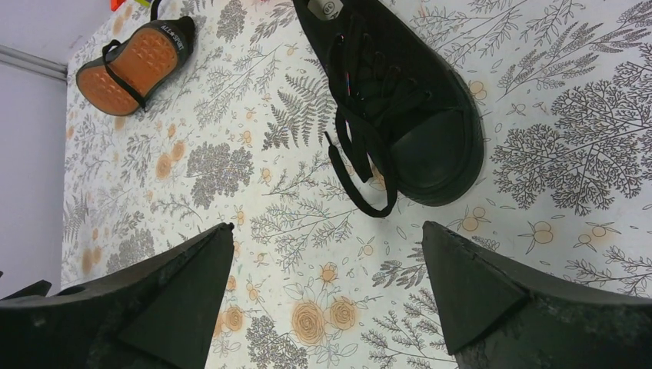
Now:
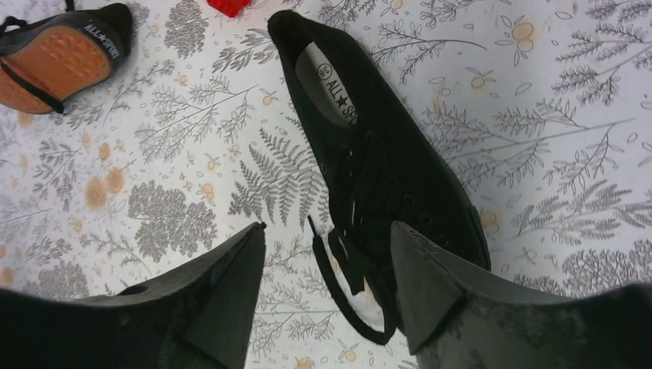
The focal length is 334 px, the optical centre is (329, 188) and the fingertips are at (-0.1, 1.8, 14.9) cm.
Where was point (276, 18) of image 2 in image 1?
out of view
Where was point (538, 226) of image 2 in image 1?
[522, 81]
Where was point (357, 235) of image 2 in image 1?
[353, 103]
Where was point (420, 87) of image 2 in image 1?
[406, 2]
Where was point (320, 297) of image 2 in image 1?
[338, 200]
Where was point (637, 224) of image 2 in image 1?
[614, 50]
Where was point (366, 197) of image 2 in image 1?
[356, 67]
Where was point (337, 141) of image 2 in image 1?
[332, 33]
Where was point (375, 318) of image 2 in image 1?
[381, 197]
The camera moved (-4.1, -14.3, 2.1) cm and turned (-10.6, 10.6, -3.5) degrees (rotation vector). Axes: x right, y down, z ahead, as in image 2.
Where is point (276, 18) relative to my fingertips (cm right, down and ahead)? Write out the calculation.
Same point in image 1: out of view, so can't triangulate
Depth by eye ≈ 21.6 cm
Right of the camera = (x − centre x) × depth ÷ focal length = (276 − 329) × 21.6 ÷ 334 = -3.4 cm
Down from the camera = (y − centre y) × depth ÷ focal length = (18 − 188) × 21.6 ÷ 334 = -11.0 cm
Offset = (right, down, depth) − fingertips = (-3.4, -11.0, 21.6) − (-0.1, 1.8, 14.9) = (-3.3, -12.8, 6.7) cm
Between the fingers? no
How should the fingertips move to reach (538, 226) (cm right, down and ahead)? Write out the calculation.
Same point in image 1: (522, 81)
Lens distortion: small
Without the rotation = (522, 81) rotated by (10.6, -10.6, 3.5) degrees = (465, 31)
Parallax in y = 31 − 226 = -195 px
Pixels from centre = 31 − 188 = -157 px
Depth = (focal length × move down − pixels from centre × move ahead) ÷ parallax = (334 × (-14.3) − (-157) × 2.1) ÷ (-195) = (-4776.2 − (-329.7)) ÷ (-195) = -4446.5 ÷ (-195) = 22.8 cm
Right of the camera ≈ 14.5 cm
Down from the camera ≈ 2.6 cm
Offset = (right, down, depth) − fingertips = (14.5, 2.6, 22.8) − (-0.1, 1.8, 14.9) = (14.6, 0.8, 7.9) cm
Between the fingers? no
